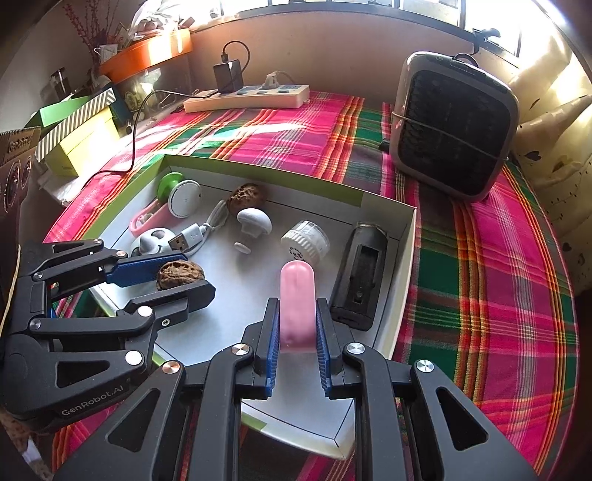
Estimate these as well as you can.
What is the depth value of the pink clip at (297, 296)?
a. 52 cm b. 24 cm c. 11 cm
c. 11 cm
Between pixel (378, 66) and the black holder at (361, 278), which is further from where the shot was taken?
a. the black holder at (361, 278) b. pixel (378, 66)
b. pixel (378, 66)
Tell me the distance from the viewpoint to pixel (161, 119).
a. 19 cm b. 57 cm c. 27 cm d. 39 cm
d. 39 cm
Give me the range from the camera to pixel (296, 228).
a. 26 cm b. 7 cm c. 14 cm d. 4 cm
c. 14 cm
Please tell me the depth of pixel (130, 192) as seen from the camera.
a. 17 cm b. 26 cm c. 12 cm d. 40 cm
a. 17 cm
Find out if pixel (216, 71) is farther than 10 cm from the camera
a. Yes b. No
a. Yes
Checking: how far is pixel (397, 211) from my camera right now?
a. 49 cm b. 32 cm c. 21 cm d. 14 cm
d. 14 cm
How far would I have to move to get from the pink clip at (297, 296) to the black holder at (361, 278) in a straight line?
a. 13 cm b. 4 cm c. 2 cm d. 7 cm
b. 4 cm
